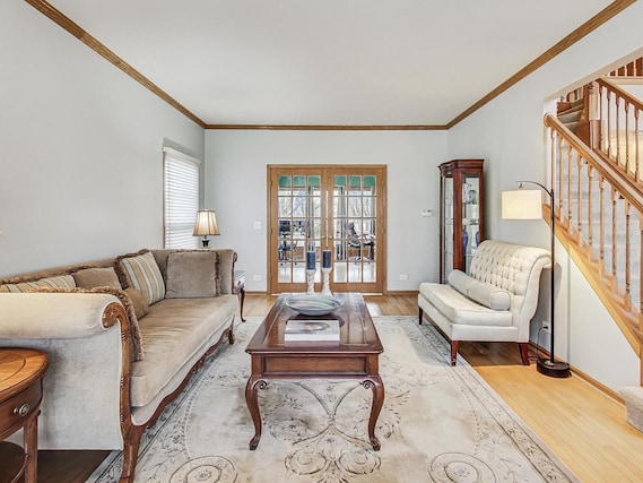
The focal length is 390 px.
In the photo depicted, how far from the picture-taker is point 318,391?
2.79 metres

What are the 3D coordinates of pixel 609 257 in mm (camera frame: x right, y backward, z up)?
(2421, -3262, -133)

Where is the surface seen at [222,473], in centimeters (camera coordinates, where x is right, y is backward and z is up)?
(-48, -190, -112)

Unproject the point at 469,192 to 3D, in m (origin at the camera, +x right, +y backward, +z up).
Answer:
(1.80, -4.75, 0.59)

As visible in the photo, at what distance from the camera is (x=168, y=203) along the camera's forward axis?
4753mm

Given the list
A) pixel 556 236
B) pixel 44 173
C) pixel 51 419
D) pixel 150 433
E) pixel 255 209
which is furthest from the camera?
pixel 255 209

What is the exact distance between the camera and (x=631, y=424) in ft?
7.50

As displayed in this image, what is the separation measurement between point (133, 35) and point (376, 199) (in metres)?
3.98

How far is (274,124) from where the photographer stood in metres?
5.99

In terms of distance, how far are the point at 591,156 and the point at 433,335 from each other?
2191 mm

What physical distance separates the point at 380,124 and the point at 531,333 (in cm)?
362

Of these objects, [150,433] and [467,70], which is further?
[467,70]

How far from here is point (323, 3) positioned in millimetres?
2619

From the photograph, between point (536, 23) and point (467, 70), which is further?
point (467, 70)

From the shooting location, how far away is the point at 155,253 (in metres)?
3.91

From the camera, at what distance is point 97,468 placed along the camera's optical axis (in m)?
1.95

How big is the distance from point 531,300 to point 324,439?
6.81 feet

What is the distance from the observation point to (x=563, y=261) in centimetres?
324

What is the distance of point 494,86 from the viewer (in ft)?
14.1

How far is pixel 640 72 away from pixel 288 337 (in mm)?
5552

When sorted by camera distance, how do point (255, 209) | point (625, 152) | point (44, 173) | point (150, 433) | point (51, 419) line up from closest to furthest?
point (51, 419), point (150, 433), point (44, 173), point (625, 152), point (255, 209)

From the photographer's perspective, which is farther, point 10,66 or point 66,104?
point 66,104

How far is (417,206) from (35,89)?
16.1 ft
